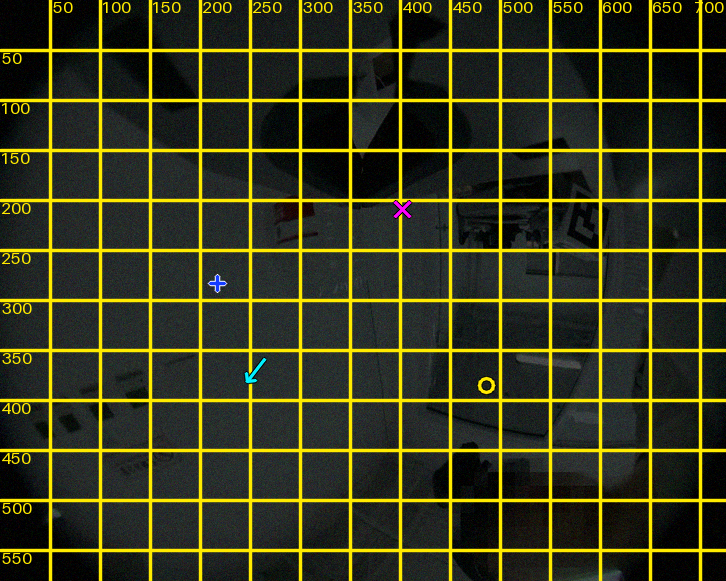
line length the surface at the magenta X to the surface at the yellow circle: 139.9 inches
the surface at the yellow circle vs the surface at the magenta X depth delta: 67.7 inches
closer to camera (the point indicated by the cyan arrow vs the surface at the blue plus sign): the surface at the blue plus sign
